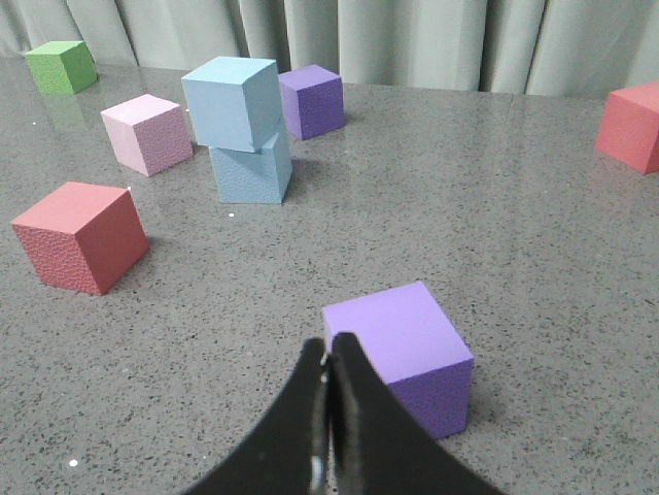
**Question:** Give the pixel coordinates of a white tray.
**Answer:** no white tray visible

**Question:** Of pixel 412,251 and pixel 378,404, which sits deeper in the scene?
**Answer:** pixel 412,251

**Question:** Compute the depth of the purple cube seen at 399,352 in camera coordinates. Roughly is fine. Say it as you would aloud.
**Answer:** two hundred fifty-three millimetres

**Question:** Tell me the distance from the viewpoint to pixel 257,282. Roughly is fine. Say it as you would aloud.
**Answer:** three hundred ninety-five millimetres

